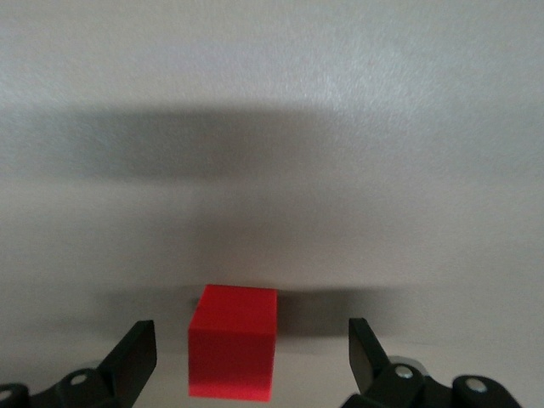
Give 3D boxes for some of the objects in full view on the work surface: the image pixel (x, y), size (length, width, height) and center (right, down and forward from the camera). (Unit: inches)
- red block: [232, 330], [1.4, 1.4, 1.3], [-0.6, 2.4, 5.9] in

